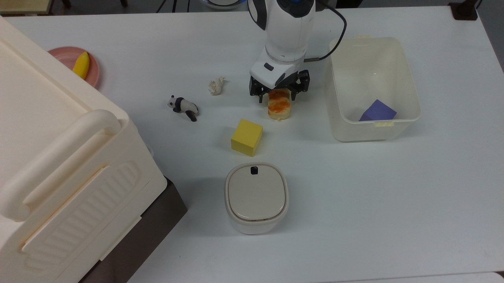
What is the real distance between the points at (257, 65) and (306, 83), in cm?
17.6
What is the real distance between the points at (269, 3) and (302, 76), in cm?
23.8
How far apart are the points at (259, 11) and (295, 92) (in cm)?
26.8
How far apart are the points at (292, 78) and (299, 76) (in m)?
0.056
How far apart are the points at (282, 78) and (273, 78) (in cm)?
2.8
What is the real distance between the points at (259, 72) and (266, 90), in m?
0.133
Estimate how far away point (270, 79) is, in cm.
72.3
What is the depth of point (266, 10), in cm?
66.5
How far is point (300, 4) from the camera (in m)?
0.611
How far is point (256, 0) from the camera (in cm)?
67.4
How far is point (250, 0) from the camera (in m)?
0.702
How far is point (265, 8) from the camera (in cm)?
66.5
